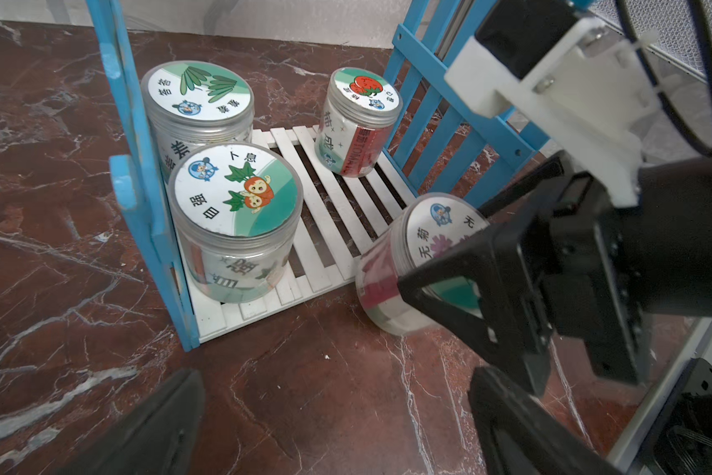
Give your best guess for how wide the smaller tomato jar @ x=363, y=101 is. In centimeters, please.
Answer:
Looks like 7.9 cm.
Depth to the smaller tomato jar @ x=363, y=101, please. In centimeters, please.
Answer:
Roughly 28.9 cm.
